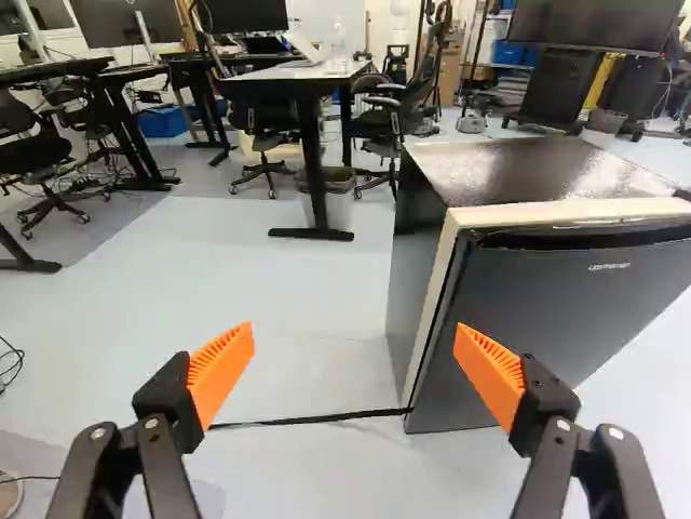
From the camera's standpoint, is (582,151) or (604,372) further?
(604,372)

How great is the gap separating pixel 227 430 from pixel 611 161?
4.275 ft

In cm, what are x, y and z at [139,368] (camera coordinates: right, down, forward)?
(-90.8, 40.3, 106.1)

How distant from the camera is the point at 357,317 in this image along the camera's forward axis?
1.23 meters

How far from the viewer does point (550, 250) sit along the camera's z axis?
13.90 inches

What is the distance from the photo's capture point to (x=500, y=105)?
3.94 metres

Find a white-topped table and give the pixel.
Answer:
(298,74)

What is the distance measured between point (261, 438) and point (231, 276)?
2.934ft

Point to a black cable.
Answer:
[312, 418]

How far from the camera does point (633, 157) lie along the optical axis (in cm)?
278.4

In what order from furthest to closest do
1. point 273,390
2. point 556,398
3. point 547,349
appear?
point 273,390
point 547,349
point 556,398

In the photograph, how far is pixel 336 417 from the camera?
906mm

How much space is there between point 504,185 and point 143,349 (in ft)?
4.82

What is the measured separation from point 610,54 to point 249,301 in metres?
5.06

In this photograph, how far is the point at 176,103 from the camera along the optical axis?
4027 mm

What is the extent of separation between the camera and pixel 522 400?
11.3 cm

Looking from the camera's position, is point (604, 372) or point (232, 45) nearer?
point (604, 372)

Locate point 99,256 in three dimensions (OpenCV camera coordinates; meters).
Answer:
(-1.689, -0.099, 1.653)

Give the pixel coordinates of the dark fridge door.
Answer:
(540,325)

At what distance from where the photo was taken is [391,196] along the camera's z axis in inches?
83.91
